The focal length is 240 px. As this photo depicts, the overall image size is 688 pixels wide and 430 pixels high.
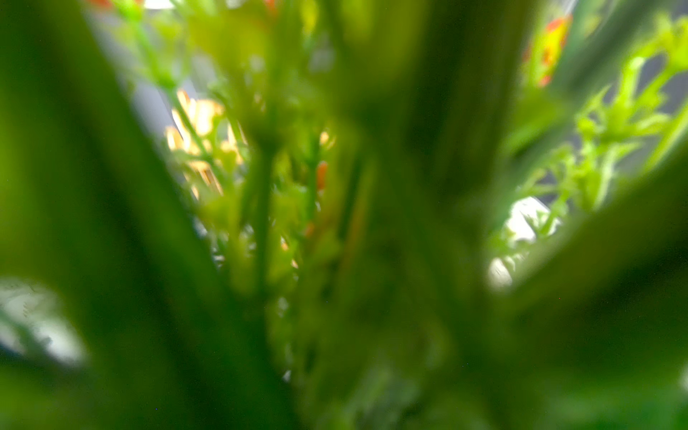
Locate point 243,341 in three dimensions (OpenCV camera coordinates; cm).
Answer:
(-2.9, 3.4, 6.9)

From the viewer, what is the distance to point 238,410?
2.61 inches

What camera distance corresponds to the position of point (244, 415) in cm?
6.7

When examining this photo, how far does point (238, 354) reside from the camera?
0.068 m

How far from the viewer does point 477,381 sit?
0.209ft

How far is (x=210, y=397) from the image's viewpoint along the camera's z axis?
0.066 metres

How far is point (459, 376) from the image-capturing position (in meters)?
0.065

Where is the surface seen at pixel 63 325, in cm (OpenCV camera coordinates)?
(-6.3, 2.4, 5.4)

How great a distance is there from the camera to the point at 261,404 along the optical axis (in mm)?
69

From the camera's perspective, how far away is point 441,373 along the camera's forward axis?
6.8cm

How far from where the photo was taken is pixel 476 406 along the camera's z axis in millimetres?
64

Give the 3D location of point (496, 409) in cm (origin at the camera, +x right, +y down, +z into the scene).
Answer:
(3.9, 4.6, 6.1)
